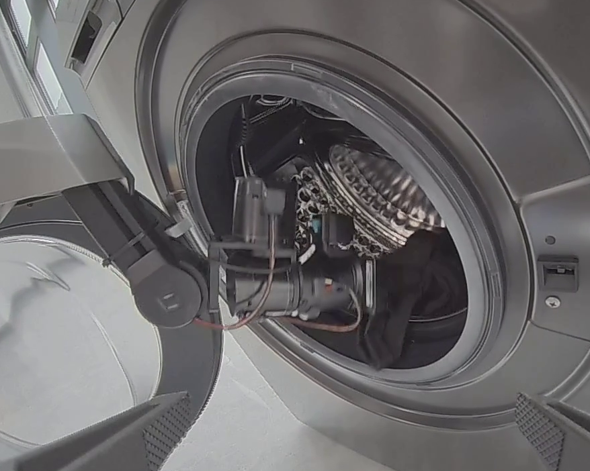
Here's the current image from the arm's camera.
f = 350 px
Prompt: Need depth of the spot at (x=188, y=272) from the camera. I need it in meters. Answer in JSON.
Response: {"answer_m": 0.279}

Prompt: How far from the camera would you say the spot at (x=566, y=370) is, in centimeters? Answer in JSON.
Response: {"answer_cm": 17.8}

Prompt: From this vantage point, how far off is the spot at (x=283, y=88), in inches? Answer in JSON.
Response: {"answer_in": 8.0}

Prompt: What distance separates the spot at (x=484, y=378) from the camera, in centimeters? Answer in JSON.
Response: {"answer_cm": 24.0}

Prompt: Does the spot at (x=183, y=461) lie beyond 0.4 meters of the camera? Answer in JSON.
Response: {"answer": true}

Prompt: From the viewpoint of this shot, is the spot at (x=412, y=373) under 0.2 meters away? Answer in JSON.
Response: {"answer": false}

